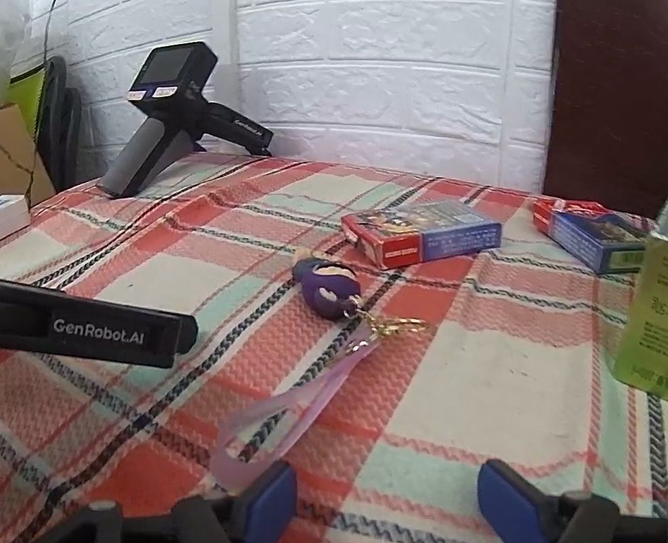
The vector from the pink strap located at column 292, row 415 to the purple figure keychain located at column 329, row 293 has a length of 2.8 in.
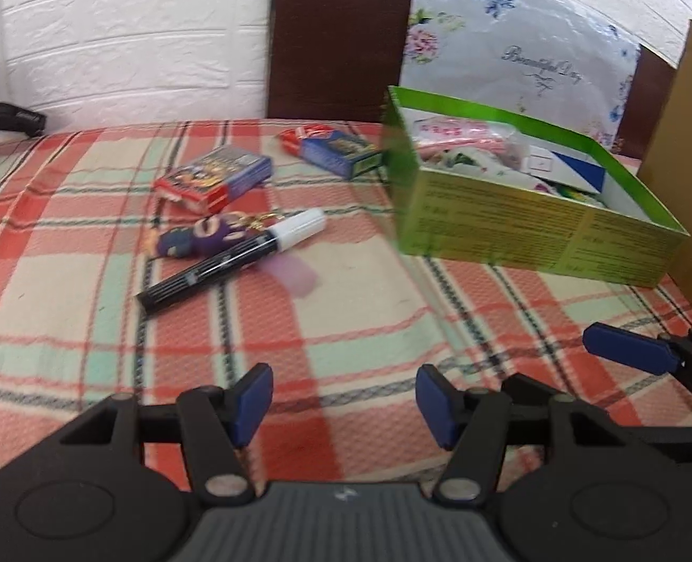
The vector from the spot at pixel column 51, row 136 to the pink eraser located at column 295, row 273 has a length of 16.1 in.
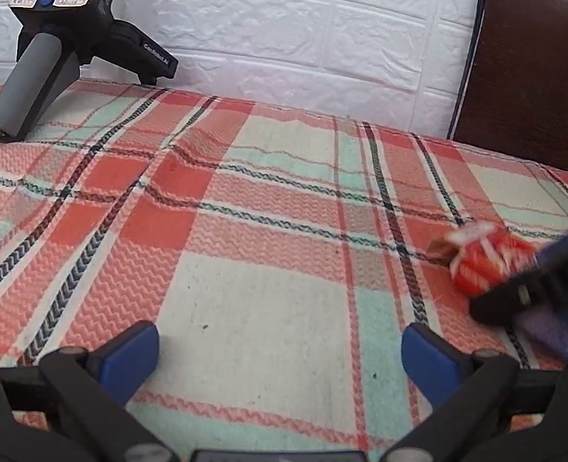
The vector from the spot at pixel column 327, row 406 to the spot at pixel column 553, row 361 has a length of 4.5 in.
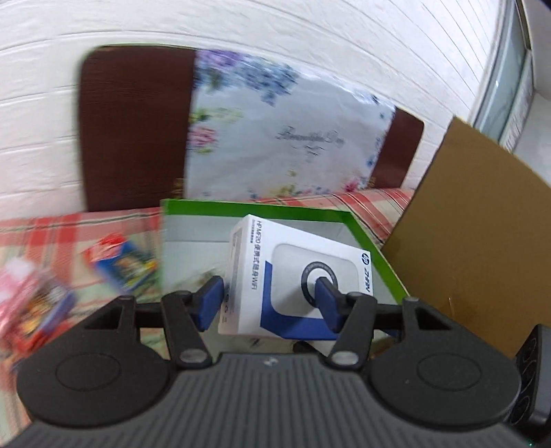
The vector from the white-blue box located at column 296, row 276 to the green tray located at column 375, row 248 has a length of 9.1 in.
